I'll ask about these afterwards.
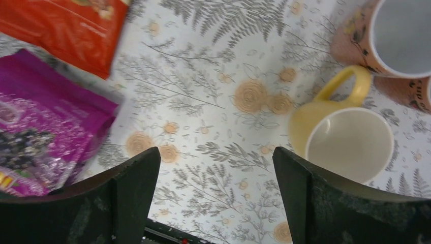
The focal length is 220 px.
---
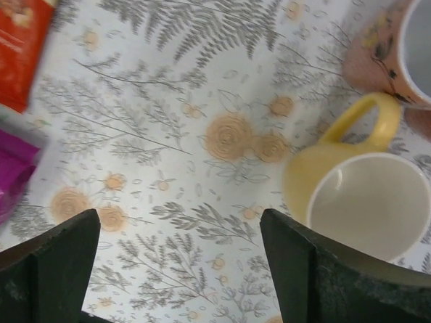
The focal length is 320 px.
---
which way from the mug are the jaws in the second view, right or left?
left
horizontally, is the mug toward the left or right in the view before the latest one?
right
